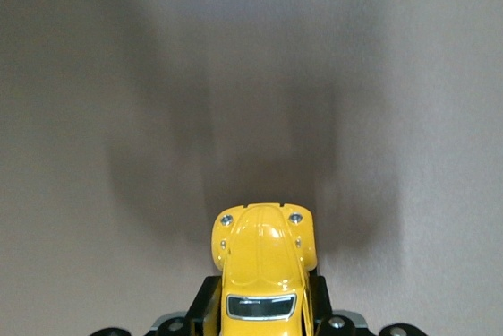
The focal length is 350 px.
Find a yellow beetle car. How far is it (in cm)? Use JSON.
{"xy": [263, 249], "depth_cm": 13.3}
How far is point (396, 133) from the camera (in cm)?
15.8
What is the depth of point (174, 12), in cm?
15.9
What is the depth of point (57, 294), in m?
0.186
